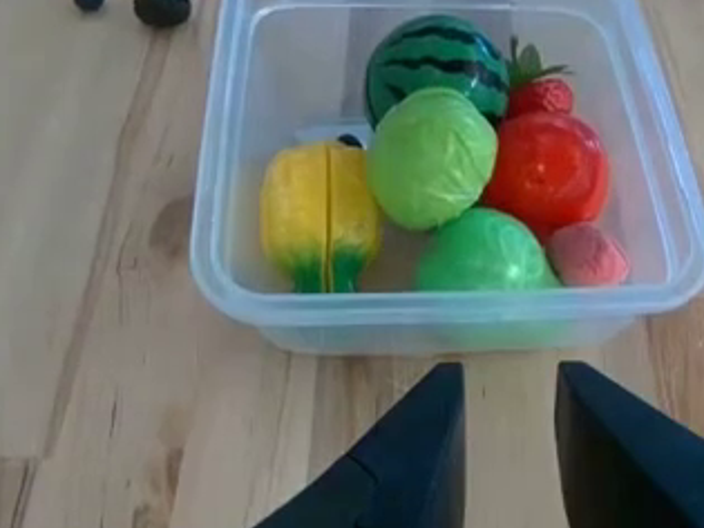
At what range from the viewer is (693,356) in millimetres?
285

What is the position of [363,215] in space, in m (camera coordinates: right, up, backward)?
(0.005, 0.018, -0.274)

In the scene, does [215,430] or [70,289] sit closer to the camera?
[215,430]

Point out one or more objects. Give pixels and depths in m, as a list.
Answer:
- striped green ball [439, 70]: 0.292 m

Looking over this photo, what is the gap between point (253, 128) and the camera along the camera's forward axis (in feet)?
0.982

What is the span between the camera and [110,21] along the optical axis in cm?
39.6

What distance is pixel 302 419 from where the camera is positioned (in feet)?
0.900

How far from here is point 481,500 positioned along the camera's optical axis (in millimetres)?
257

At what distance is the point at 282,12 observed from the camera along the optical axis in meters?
0.319

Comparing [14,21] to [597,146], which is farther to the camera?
[14,21]

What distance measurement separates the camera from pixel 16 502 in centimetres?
26.1

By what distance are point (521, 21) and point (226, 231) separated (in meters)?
0.171

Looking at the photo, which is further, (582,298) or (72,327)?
(72,327)

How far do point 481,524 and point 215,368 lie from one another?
115mm

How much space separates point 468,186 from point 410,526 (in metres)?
0.202

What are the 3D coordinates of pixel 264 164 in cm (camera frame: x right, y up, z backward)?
(-3.5, 4.2, -31.3)

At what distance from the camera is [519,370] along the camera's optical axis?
28.4cm

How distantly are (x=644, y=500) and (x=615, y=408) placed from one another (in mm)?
19
